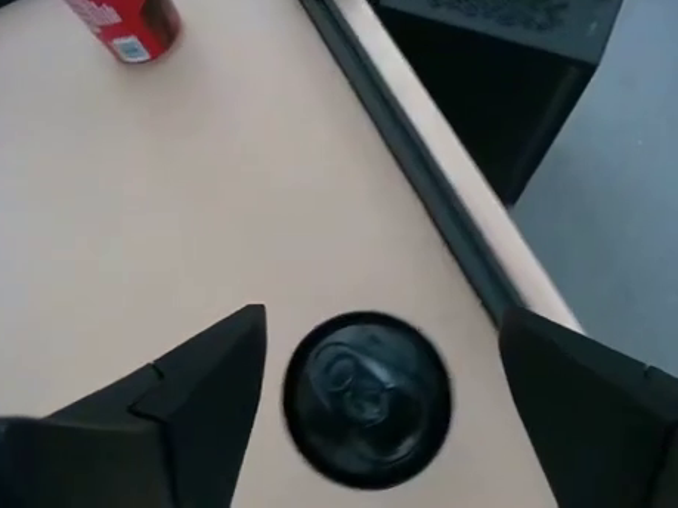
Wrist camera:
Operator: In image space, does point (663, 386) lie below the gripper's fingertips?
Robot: Yes.
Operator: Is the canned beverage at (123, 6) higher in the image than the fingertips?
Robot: Yes.
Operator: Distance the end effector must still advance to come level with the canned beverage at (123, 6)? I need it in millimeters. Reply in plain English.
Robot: In the gripper's forward direction, the gap from the tips to the canned beverage at (123, 6) measures 272 millimeters.
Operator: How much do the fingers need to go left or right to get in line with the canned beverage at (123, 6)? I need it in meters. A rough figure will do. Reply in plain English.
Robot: Measured sideways from the fingers, the position of the canned beverage at (123, 6) is 0.16 meters left.
